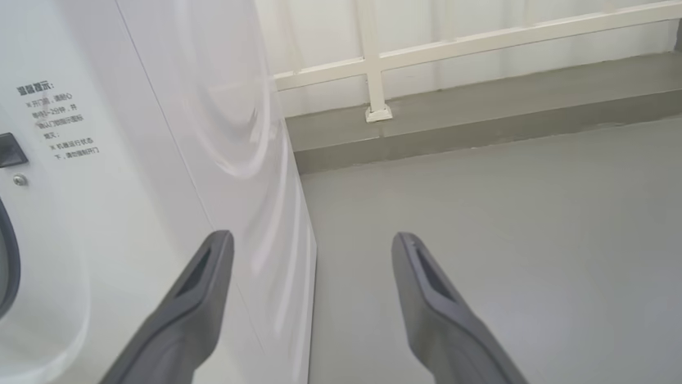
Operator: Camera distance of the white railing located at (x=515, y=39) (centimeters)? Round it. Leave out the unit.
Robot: 93
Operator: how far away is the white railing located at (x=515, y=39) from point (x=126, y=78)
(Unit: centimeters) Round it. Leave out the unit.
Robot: 93
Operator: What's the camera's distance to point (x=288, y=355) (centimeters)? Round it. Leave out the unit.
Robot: 46
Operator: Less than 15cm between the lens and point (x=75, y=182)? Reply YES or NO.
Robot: NO
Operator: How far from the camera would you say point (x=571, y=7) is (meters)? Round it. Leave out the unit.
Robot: 0.92
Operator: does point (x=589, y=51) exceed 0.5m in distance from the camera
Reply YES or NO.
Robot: YES
